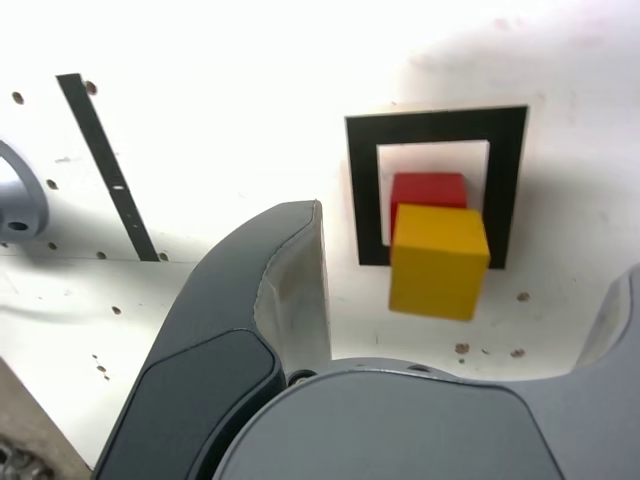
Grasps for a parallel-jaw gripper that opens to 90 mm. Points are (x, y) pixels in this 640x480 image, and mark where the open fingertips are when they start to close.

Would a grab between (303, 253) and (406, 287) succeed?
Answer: No

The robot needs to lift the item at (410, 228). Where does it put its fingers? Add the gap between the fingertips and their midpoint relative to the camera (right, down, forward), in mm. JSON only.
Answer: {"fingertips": [[374, 241], [498, 252]], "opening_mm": 63, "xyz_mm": [61, 3, 204]}

